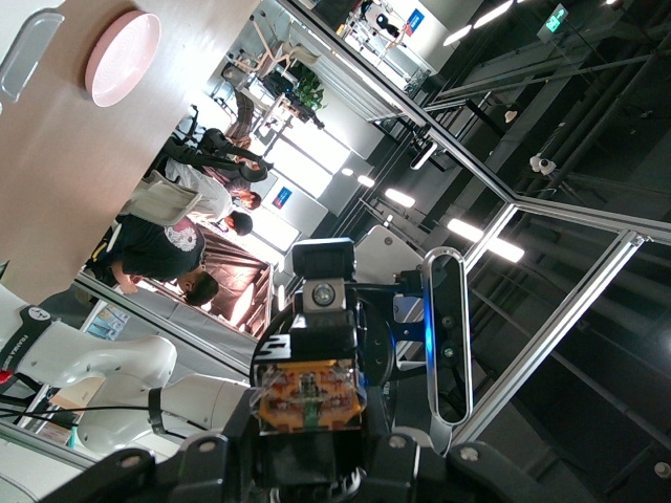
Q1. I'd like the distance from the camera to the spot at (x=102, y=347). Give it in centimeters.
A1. 78.7 centimeters.

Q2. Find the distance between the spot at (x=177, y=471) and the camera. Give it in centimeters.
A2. 11.1 centimeters.

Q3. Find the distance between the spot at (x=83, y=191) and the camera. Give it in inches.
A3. 36.2 inches.

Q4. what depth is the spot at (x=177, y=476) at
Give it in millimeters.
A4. 108 millimeters.

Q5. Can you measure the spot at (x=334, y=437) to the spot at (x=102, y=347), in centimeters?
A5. 80.7 centimeters.

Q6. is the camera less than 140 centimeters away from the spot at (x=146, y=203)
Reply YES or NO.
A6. NO.

